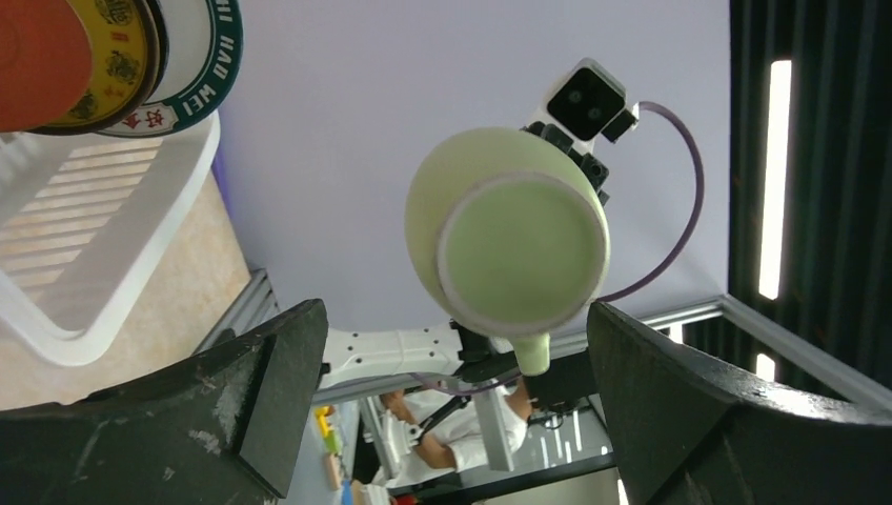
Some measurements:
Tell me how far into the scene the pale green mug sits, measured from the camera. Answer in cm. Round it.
14 cm
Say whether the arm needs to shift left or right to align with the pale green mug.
right
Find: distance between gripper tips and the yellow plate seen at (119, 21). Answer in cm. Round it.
35 cm
